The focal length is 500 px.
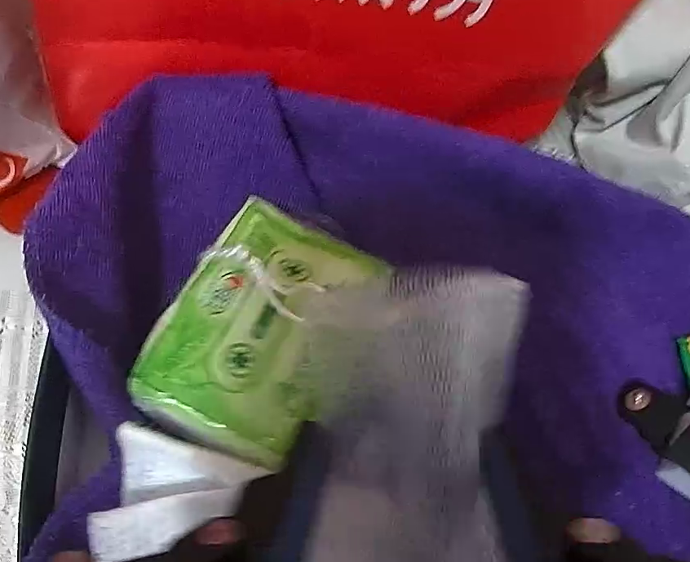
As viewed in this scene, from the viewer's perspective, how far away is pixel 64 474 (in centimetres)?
11.0

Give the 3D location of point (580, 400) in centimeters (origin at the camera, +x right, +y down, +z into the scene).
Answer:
(9.5, 4.8, 18.3)

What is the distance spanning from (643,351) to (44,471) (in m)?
0.240

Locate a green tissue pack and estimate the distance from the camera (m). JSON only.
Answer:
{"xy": [242, 346], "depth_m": 0.129}

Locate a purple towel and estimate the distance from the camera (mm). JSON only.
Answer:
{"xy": [413, 199], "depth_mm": 198}

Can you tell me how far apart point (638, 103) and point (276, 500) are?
0.814 ft

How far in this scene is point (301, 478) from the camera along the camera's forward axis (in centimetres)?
9.5

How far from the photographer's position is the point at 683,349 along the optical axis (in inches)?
8.09

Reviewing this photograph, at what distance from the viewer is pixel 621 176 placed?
237 mm

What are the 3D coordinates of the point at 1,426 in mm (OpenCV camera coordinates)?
(-115, 45, 132)

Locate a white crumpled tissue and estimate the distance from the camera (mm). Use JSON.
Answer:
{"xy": [161, 493], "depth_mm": 106}

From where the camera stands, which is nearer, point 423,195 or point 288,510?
point 288,510

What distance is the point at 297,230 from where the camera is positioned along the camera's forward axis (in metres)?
0.156

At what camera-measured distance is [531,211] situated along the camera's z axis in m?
0.206

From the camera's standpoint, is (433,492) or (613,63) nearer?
(433,492)

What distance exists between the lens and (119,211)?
14.3 centimetres

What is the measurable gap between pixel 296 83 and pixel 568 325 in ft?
0.492

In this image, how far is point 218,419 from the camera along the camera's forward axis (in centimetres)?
11.9

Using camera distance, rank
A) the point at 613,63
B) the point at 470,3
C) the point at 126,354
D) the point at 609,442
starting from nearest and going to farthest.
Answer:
1. the point at 126,354
2. the point at 470,3
3. the point at 609,442
4. the point at 613,63

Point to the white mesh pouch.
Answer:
(413, 477)

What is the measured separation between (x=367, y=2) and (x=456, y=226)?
9.7 centimetres
